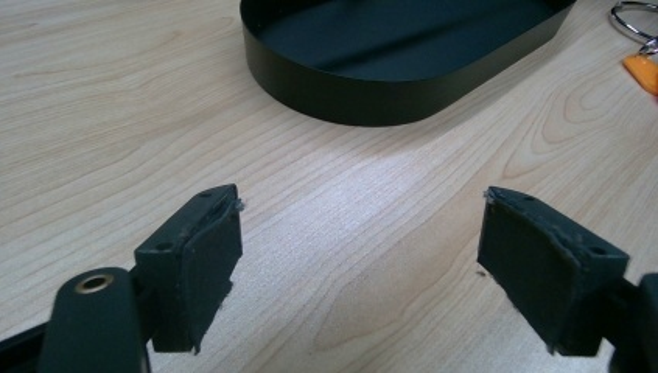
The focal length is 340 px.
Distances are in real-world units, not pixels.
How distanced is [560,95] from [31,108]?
323 mm

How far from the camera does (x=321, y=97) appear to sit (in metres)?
0.183

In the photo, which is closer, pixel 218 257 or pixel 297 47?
pixel 218 257

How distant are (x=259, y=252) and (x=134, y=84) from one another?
138mm

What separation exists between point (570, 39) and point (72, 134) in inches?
14.21

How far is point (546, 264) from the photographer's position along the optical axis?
2.83 inches

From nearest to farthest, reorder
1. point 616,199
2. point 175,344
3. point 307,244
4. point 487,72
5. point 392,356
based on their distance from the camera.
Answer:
point 175,344 < point 392,356 < point 307,244 < point 616,199 < point 487,72

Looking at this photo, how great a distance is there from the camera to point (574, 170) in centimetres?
18.6

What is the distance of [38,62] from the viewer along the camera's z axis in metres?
0.206

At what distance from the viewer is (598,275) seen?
6.3 cm

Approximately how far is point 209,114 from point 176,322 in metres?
0.144

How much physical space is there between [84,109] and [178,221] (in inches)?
6.08

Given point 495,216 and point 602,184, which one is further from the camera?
point 602,184

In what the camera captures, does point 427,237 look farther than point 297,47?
No

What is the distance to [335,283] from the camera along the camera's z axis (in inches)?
5.38

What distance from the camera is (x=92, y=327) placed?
5.3 cm

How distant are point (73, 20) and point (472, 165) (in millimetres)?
285

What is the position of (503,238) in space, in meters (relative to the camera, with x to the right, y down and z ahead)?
(0.045, 0.013, 0.086)

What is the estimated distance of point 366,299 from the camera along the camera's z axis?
0.133m

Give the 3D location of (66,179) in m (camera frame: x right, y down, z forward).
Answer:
(-0.123, -0.003, 0.156)

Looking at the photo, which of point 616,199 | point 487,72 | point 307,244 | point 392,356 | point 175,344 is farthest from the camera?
point 487,72

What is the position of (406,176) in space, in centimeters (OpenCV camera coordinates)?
(4.0, -0.5, 17.4)

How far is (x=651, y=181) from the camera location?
0.185m
